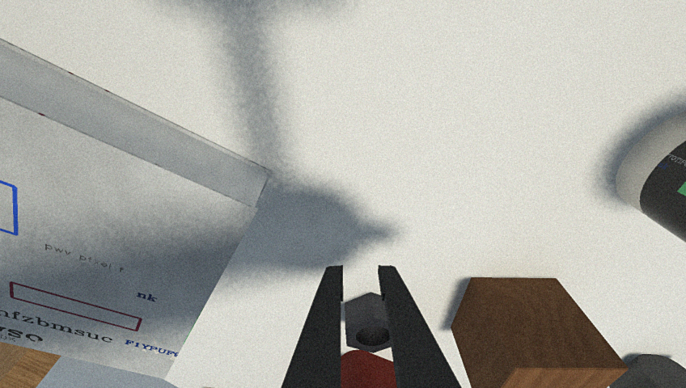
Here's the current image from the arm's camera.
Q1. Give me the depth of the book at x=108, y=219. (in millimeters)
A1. Close to 121 mm.

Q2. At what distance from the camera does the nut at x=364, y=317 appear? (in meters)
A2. I'd estimate 0.189 m.

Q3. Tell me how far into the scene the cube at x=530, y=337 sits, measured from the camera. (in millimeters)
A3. Depth: 159 mm.

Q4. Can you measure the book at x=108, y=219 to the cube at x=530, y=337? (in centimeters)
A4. The distance is about 22.0 cm.

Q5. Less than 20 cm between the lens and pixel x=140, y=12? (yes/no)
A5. Yes.

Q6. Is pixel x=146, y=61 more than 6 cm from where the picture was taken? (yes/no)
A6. Yes.

